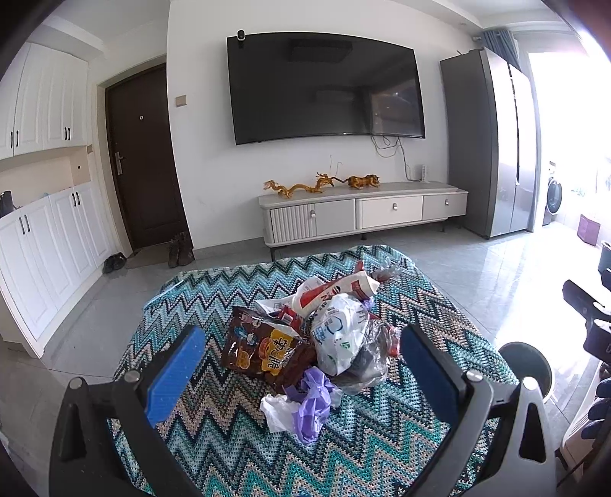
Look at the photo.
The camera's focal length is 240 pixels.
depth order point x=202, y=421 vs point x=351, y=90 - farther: Point x=351, y=90.
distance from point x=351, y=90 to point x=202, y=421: 196 cm.
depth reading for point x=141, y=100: 156 cm.
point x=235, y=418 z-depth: 23 cm.
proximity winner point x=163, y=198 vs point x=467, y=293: Point x=467, y=293.
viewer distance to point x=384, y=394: 24 cm.
